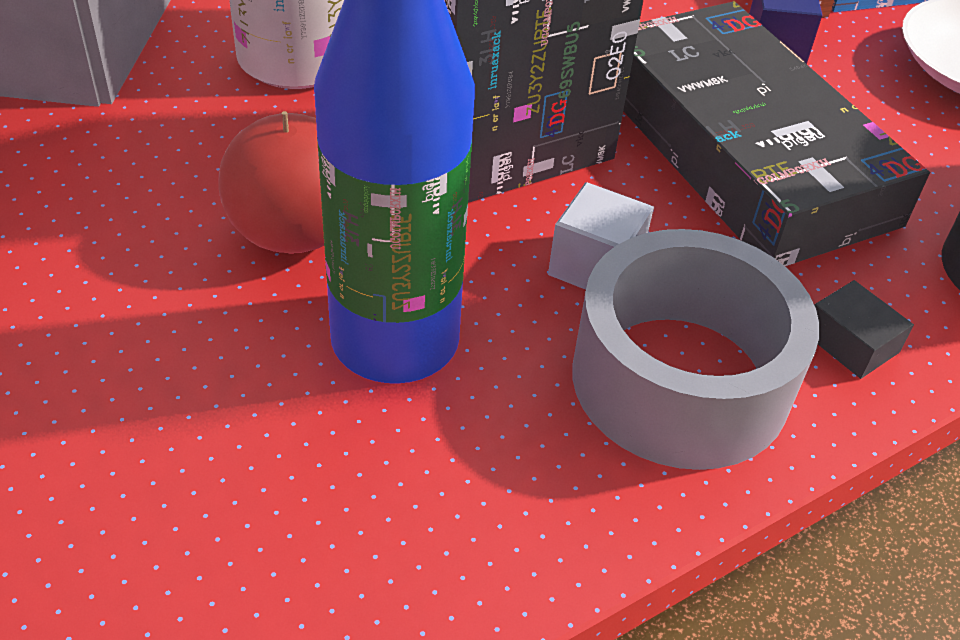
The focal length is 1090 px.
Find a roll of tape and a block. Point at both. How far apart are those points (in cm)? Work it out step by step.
Roll of tape: at (715, 300), depth ≈ 50.8 cm
Block: at (594, 231), depth ≈ 50.9 cm
Offset across the image ≈ 6.5 cm
Depth offset = 50.9 − 50.8 = 0.1 cm
Straight-line distance = √(offset across the image² + depth offset²) = √(6.5² + 0.1²) = 6.5 cm
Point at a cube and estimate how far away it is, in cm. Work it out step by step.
Location: (790, 22)
Opposite edges: (749, 12), (816, 33)
Size in the image = √((816 − 749)² + (33 − 12)²) = 70 px
Actual size ≈ 4.5 cm
Distance from the camera = focal length × actual size ÷ size in the image = 1090 × 4.5 ÷ 70 = 70.1 cm
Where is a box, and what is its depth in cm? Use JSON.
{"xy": [766, 136], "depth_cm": 56.4}
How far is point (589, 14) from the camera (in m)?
0.523
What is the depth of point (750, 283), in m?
0.488
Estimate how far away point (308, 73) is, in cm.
62.2
